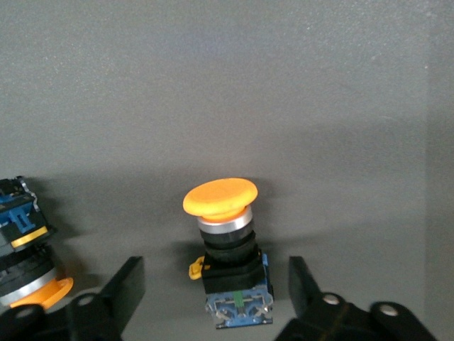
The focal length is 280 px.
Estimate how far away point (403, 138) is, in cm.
15.0
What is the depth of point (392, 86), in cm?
14.4
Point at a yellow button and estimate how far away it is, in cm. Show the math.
Position in the image: (220, 200)
Opposite edges: (185, 210), (257, 190)
Size in pixels = sqrt((257 - 185)**2 + (210 - 190)**2) = 75 px
Real size ~ 3.9 cm
Distance = focal length * real size / size in pixels = 280 * 3.9 / 75 = 14.6 cm
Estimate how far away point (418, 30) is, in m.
0.137
